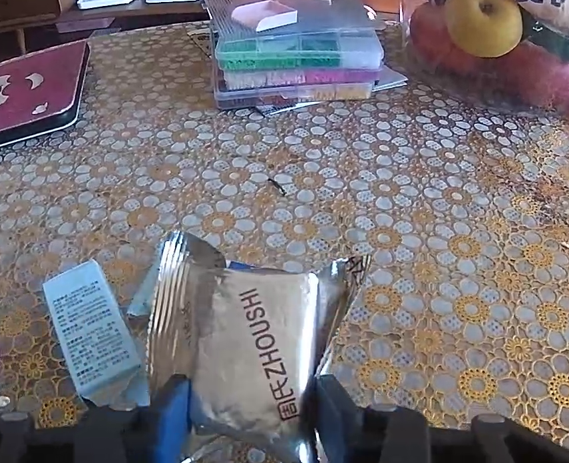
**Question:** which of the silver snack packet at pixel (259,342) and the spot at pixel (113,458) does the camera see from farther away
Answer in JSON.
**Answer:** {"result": "silver snack packet at pixel (259,342)"}

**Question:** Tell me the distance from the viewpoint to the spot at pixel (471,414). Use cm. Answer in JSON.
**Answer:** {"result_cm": 20.6}

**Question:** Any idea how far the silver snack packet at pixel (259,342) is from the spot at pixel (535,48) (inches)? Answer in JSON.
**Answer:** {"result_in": 13.9}

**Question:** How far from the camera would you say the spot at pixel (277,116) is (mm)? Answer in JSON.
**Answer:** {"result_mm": 385}

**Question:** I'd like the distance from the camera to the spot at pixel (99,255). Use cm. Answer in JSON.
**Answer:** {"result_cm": 28.1}

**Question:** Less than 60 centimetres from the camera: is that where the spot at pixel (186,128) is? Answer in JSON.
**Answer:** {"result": true}

